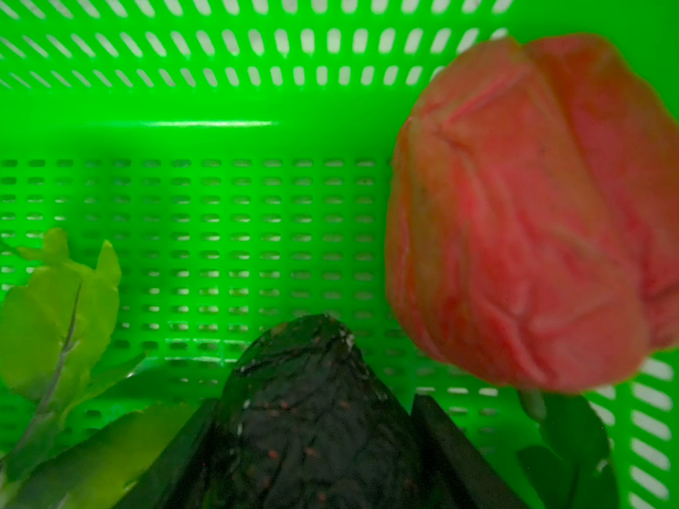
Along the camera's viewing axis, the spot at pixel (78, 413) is 11 cm out.
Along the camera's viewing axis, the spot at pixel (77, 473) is 9 cm out.
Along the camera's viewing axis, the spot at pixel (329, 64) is 9 cm out.
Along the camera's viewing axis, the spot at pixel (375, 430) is 7 cm out.
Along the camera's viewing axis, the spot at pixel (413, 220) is 8 cm out.
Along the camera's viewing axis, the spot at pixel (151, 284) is 11 cm out.
